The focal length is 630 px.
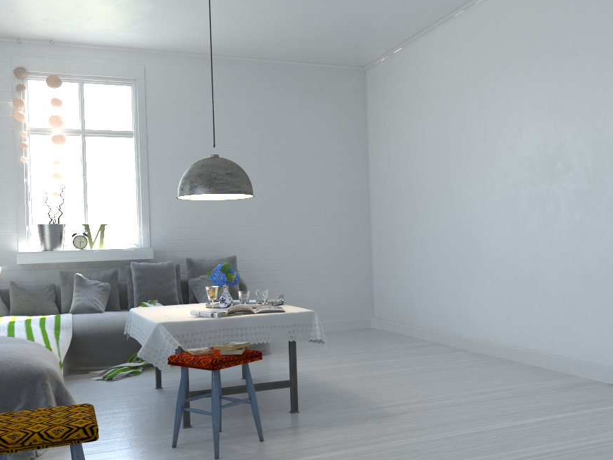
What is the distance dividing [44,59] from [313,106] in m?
3.40

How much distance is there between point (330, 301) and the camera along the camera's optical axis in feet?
28.4

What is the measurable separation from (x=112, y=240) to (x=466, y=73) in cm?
457

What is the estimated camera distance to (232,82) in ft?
27.1

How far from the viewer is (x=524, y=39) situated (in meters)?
5.87

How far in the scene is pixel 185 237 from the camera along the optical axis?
796 cm

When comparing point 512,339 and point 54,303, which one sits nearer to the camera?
point 512,339

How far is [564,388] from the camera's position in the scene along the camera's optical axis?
4881mm

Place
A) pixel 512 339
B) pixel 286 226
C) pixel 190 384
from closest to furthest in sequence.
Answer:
1. pixel 190 384
2. pixel 512 339
3. pixel 286 226

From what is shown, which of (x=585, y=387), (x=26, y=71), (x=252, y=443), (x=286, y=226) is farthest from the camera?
(x=286, y=226)

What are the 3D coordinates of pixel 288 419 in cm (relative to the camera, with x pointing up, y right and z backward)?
(-130, -12, -428)

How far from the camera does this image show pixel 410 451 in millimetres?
3517

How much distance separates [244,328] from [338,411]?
0.92m

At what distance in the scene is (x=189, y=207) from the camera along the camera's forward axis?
7.99 m

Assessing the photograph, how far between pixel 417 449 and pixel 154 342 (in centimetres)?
180

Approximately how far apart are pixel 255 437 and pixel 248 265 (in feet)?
14.6

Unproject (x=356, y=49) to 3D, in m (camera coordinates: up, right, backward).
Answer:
(2.31, 0.64, -8.11)

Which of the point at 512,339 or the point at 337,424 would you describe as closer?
the point at 337,424

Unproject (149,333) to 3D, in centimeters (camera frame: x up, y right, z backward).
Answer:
(-72, -109, -434)

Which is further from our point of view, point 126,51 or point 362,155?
point 362,155

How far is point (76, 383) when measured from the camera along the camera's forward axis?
5.70m

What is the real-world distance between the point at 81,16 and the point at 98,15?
0.60ft

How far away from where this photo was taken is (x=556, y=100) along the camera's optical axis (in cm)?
551
